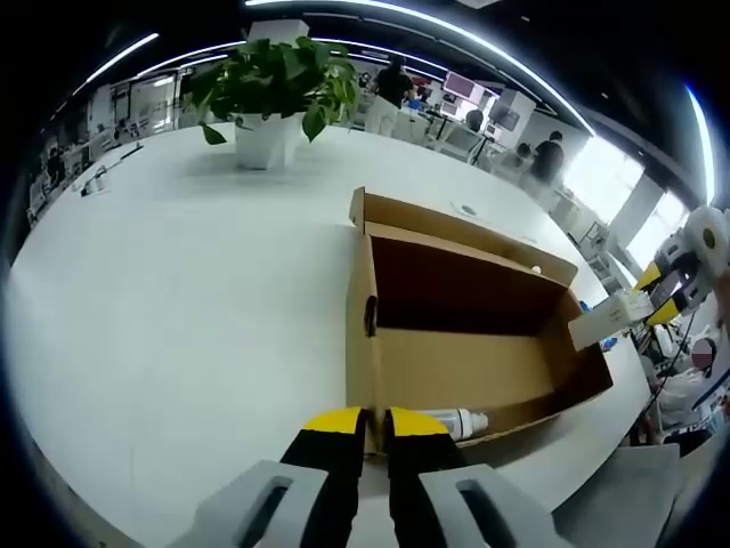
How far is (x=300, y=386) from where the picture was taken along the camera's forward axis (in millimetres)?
185

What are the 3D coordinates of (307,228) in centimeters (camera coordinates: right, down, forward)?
(-9.7, -9.5, 31.7)

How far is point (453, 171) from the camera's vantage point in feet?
2.447

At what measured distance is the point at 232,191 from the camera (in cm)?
33.7

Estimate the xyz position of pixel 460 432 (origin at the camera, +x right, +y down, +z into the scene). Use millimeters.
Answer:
(67, 108, 163)

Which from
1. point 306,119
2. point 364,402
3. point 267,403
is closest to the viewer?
point 364,402

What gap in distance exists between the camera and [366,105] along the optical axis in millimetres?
2111

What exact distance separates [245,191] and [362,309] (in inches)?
13.70

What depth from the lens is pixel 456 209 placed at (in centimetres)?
50.7

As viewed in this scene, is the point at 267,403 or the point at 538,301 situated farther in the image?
the point at 538,301

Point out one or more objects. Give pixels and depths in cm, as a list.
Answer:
- small white tube [456, 424]: 16.6 cm
- open brown cardboard shoe box [456, 365]: 23.1 cm

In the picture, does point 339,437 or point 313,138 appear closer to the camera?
point 339,437

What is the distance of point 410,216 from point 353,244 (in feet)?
0.299

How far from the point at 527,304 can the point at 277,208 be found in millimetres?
379

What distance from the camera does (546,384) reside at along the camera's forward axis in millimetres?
250

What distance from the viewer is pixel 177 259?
0.725ft

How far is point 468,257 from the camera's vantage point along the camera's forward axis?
0.198 m

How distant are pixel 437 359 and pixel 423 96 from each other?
20.185 ft
